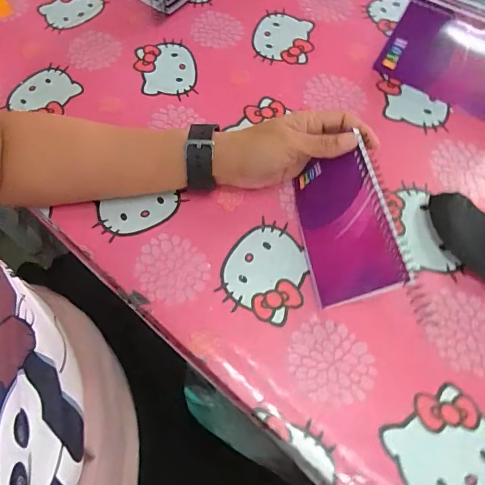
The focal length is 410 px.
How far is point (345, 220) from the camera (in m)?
0.335
